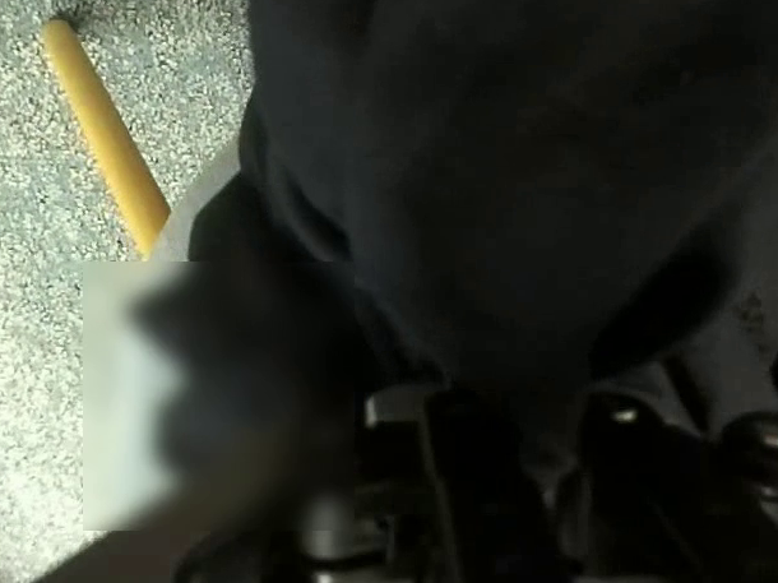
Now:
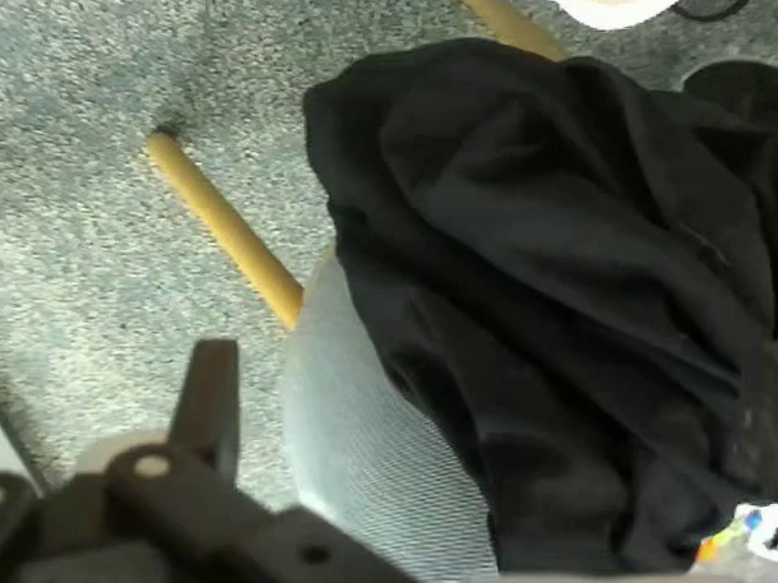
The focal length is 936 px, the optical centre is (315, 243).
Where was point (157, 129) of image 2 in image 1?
[56, 16]
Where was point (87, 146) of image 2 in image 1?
out of view
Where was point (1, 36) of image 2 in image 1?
out of view
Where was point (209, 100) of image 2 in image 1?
out of view
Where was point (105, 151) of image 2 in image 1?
out of view
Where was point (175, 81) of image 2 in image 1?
out of view
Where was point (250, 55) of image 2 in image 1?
out of view
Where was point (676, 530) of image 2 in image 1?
out of view
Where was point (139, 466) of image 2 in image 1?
on the gripper
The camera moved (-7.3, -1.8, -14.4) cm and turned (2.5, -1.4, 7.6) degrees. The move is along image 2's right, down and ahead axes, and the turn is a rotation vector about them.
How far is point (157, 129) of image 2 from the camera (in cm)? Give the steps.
Match in image 1: (56, 16)
Lens distortion: small
Corrected for the turn = (56, 16) rotated by (-2.5, 1.4, -7.6) degrees = (58, 94)
Disparity in x = 58 - 157 = -99 px
Pixels from centre = 58 - 315 = -257 px
Depth = (focal length * move right - pixels from centre * move ahead) / disparity = (936 * (-7.3) - (-257) * (-14.4)) / (-99) = (-6832.8 - 3700.8) / (-99) = -10533.6 / (-99) = 106.4 cm
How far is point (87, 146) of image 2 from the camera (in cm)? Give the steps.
Match in image 1: out of view, so can't triangulate
Depth by eye ~ 106.2 cm
